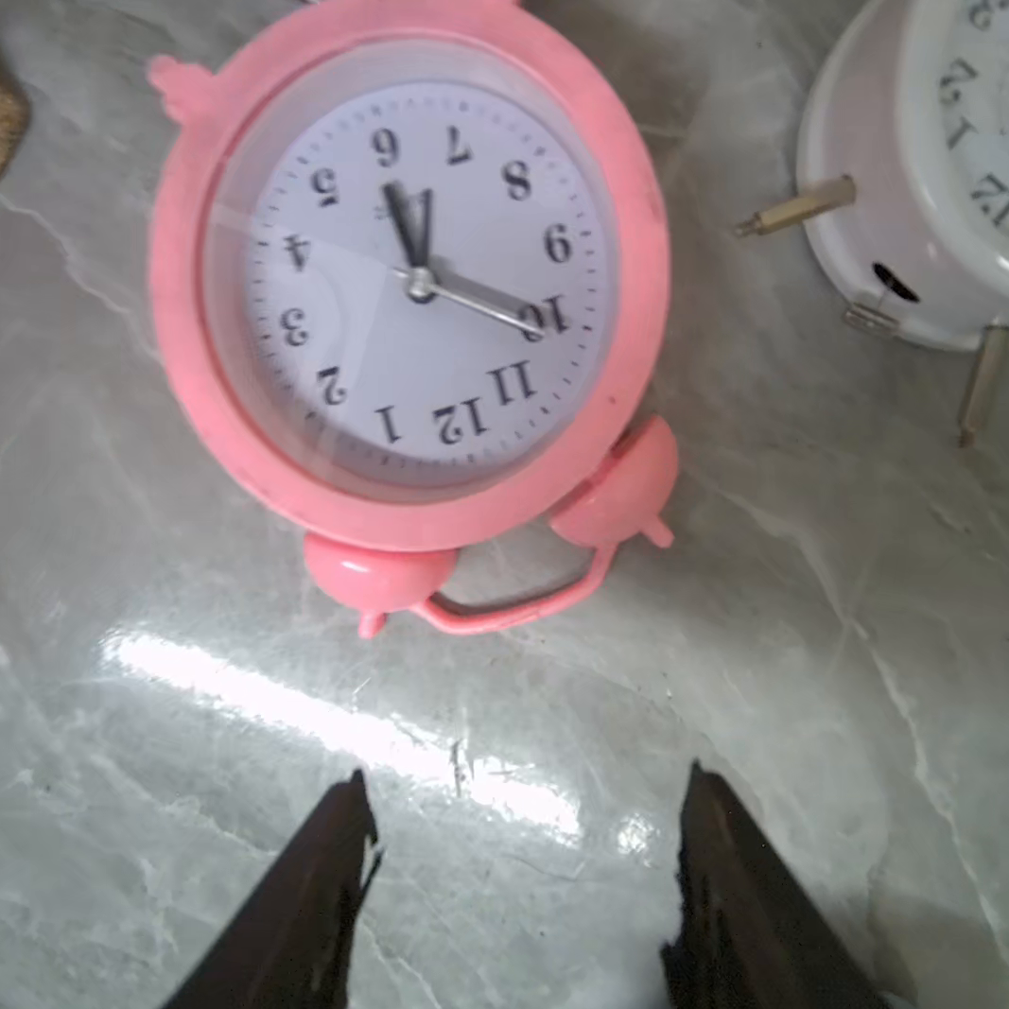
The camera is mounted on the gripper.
Please work out how wide the alarm clock located at (410, 258) is. I need it in mm.
I'd say 103 mm.
distance from camera to the alarm clock located at (410, 258) in mm?
136 mm from the camera.
